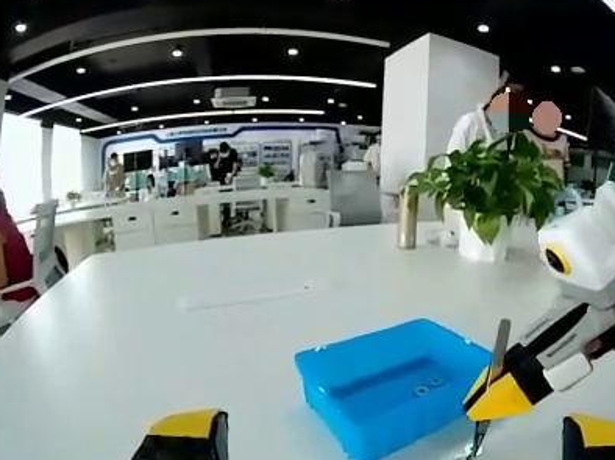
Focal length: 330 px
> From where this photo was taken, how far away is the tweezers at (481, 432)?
19.8 centimeters
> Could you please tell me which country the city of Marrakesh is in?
Marrakesh is in Morocco.
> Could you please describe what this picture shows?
A robotic gripper with yellow and black fingers holds a slender metal tool beside a blue tray on a white table, with a leafy potted plant, desks and several people in a bright office behind.
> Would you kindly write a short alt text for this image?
A robot gripper works beside a blue tray on a white office table.
